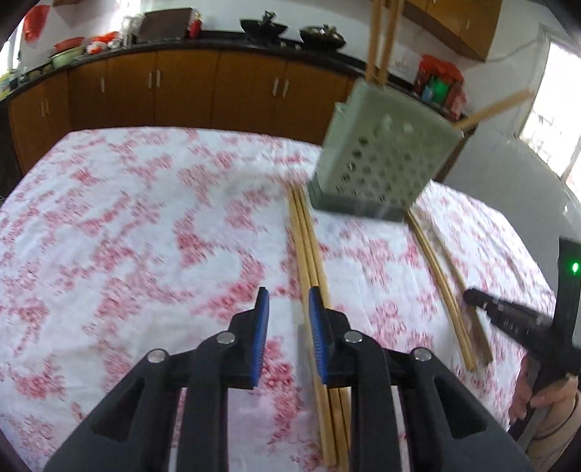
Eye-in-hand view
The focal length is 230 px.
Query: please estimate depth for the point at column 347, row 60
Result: about 1423 millimeters
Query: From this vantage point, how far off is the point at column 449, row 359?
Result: about 155 millimeters
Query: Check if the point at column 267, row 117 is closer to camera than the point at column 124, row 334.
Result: no
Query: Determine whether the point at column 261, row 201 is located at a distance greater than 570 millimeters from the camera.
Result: no
